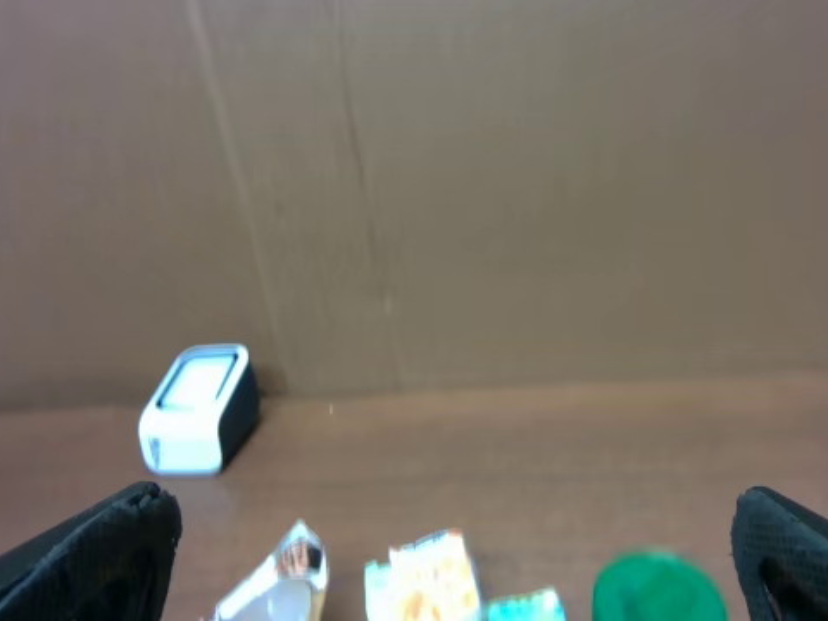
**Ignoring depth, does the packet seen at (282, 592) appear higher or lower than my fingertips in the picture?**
lower

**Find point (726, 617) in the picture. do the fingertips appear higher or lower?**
higher

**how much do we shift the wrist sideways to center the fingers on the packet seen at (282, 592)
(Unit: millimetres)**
left by 112 mm

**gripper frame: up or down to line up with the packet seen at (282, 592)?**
down

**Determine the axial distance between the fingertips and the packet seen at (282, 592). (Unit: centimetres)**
16.1 cm

